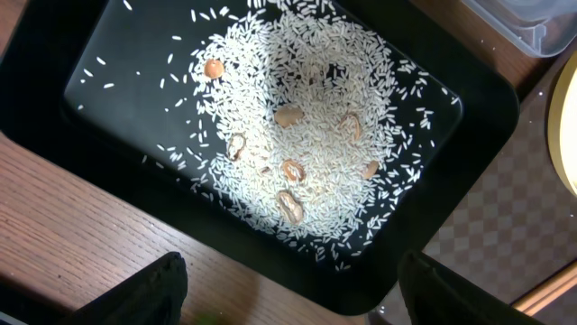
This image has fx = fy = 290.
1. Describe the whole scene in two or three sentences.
A black tray sits at an angle on a wood-grain surface, with white rice-like grains spread over its base and several small brown, bean-like pieces scattered among them. A clear plastic container is partly visible at the top right, beside a brownish patterned surface and the edge of a pale yellow round object. Dark gripper fingers show at the bottom of the view.
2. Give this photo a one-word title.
Scattered
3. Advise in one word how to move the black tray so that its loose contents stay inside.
Level
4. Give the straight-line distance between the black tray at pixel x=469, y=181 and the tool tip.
15.8 centimeters
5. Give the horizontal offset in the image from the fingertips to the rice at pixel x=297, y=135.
0.5 centimeters right
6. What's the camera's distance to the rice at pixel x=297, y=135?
20.9 centimeters
